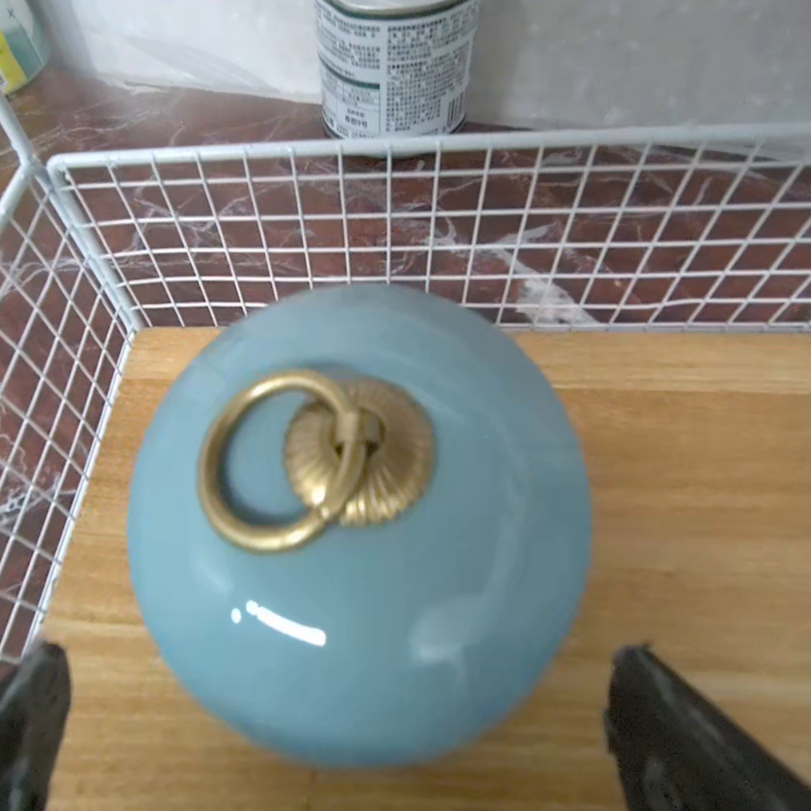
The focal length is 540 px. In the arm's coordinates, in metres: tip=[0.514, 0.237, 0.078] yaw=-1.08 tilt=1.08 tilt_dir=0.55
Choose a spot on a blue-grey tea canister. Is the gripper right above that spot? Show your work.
Blue-grey tea canister: at (361, 517)
Going straight down, the gripper lands at: (339, 668)
Offset right in the picture ≈ 0.007 m
Offset up in the picture ≈ 0.012 m
Picture right, in the arm's axes = (cos(yaw), sin(yaw)) = (cos(-1.08), sin(-1.08)) = (0.471, -0.882)
Picture up, in the arm's axes = (-sin(yaw), cos(yaw)) = (0.882, 0.471)
Move = offset right * picture right + offset up * picture up = 0.007 * (0.471, -0.882) + 0.012 * (0.882, 0.471) = (0.014, -0.001) m
Target = tip + move = (0.514, 0.237) + (0.014, -0.001) = (0.528, 0.236) m
Distance to move = sqrt(0.014^2 + (-0.001)^2) = 0.014 m
Lined up (within 0.02 m)? 0.014 < 0.02, so yes
